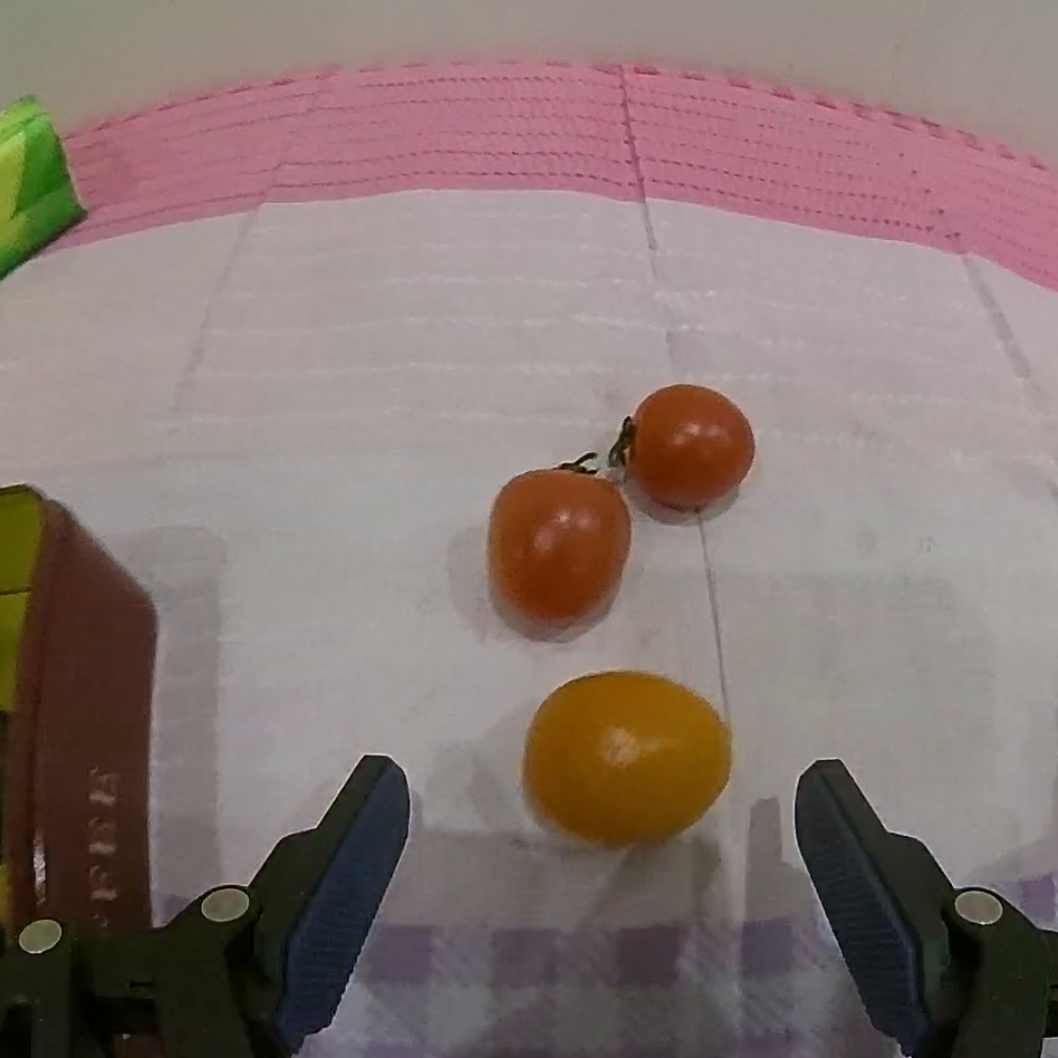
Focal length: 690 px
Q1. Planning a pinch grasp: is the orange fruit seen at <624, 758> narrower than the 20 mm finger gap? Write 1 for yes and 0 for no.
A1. 0

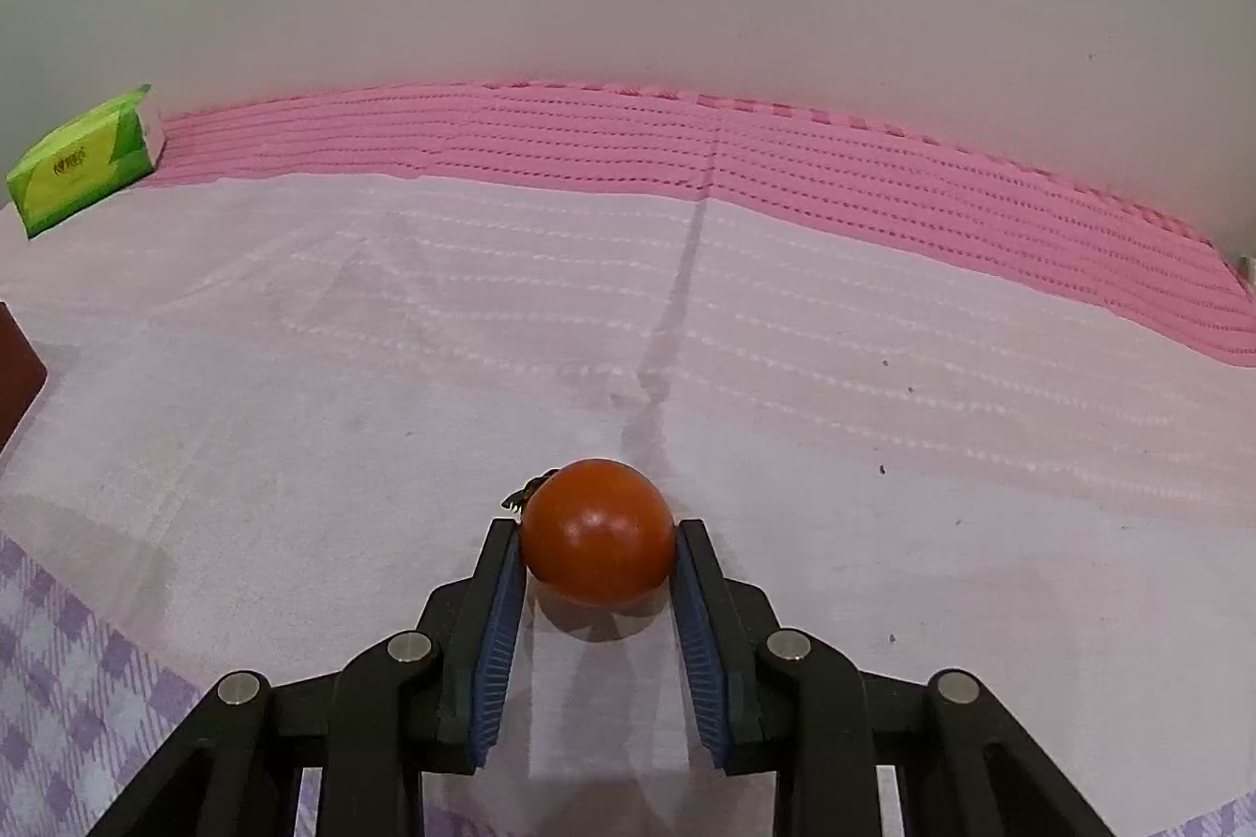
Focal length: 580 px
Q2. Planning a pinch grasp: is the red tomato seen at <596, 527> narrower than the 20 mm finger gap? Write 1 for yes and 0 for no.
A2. 0

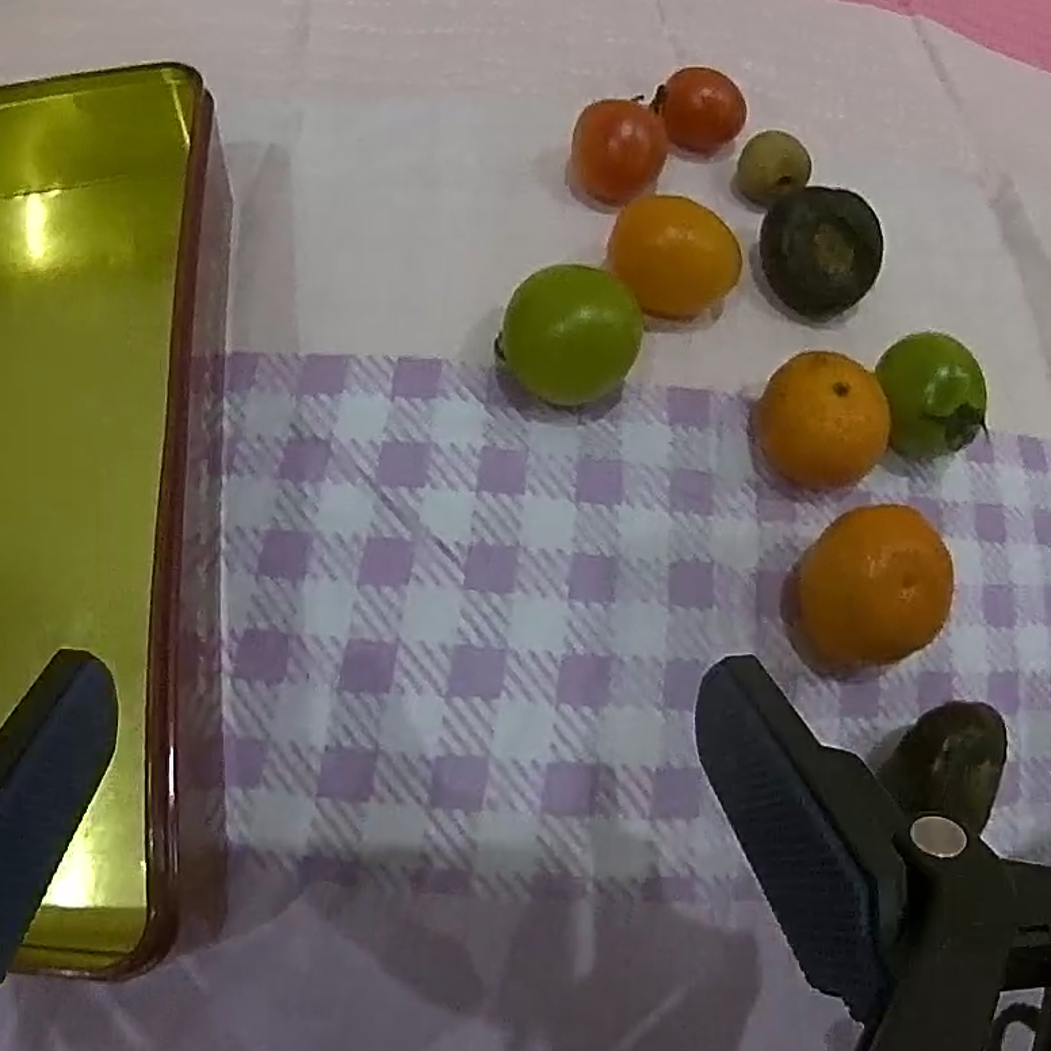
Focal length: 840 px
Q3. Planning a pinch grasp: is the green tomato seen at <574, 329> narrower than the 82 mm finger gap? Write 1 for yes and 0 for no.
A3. 1

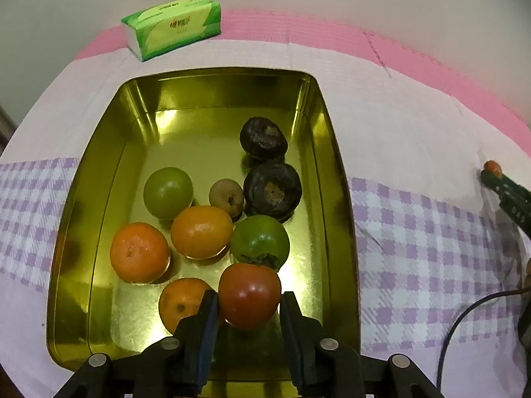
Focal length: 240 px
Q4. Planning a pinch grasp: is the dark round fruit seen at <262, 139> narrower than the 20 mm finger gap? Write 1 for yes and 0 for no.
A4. 0

